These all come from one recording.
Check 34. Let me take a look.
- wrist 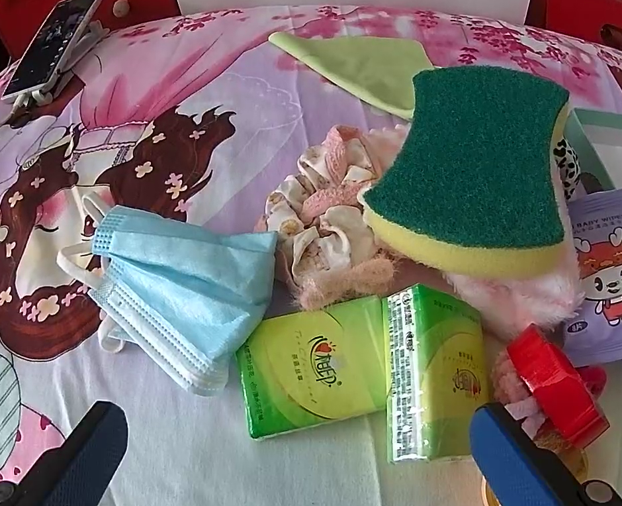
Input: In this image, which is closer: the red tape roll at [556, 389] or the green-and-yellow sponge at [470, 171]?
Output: red tape roll
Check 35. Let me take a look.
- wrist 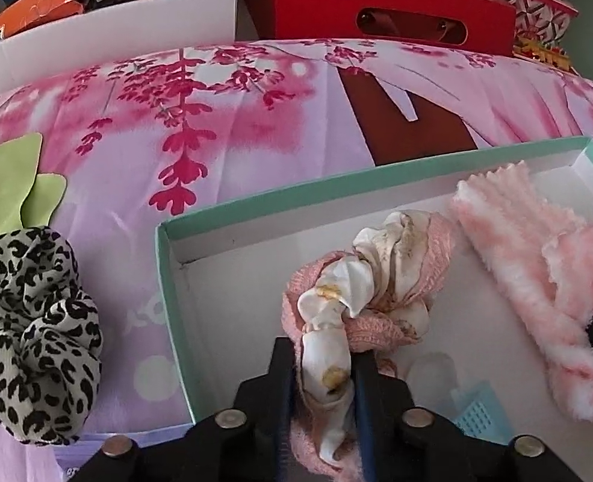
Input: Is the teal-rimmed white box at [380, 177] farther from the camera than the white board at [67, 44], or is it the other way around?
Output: white board
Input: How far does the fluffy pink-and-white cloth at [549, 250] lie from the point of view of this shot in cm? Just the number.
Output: 13.5
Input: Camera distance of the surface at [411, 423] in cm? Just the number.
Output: 7.4
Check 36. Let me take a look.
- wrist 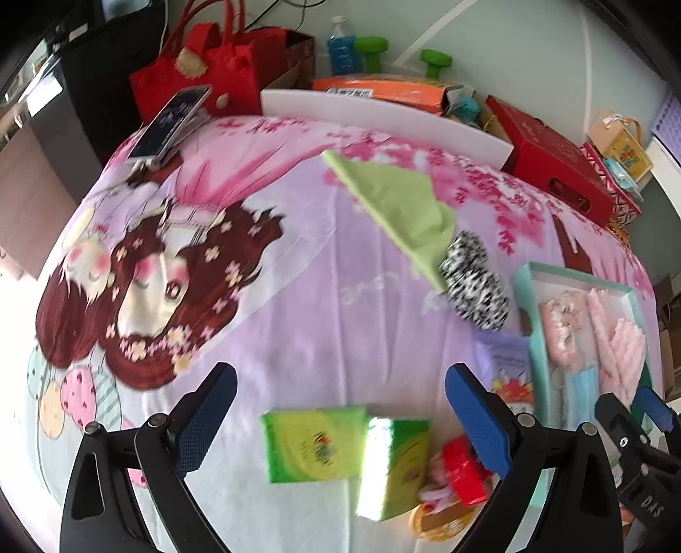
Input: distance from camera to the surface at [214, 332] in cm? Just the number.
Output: 18.0
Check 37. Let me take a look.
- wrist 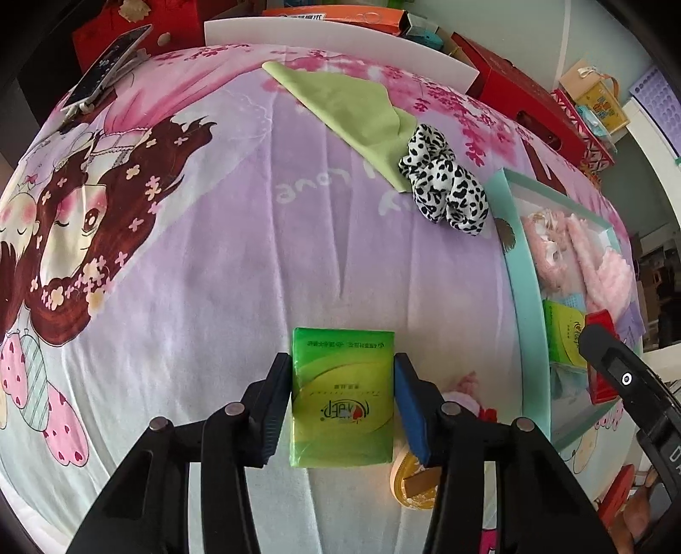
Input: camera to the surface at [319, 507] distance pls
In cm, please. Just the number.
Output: 10.7
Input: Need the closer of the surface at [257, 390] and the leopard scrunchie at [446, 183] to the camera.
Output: surface at [257, 390]
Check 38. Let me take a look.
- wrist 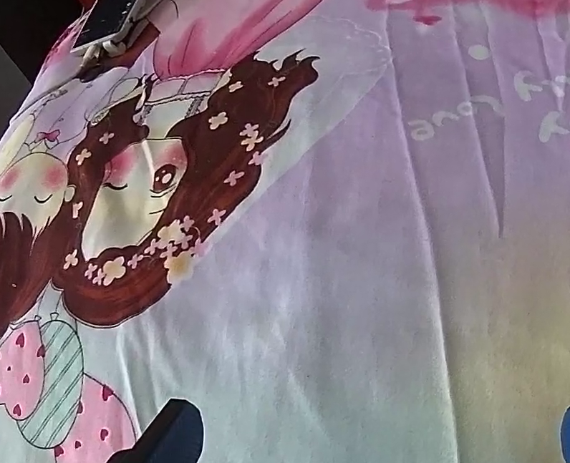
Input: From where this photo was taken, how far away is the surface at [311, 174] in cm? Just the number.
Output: 22.0
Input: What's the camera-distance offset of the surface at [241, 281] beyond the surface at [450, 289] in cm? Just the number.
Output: 3.5
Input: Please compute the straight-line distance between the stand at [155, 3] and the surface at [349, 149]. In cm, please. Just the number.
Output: 32.8
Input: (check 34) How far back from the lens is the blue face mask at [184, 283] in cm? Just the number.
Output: 16.3
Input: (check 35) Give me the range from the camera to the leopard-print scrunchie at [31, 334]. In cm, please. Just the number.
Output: 10.5
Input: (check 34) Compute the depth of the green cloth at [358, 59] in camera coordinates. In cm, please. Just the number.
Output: 30.0
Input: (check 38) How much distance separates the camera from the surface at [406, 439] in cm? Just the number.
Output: 14.4
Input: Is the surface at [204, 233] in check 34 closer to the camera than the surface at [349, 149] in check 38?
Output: yes
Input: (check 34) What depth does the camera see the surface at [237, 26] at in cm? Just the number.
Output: 35.3
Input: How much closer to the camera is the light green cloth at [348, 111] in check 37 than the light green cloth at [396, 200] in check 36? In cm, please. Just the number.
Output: 6.8
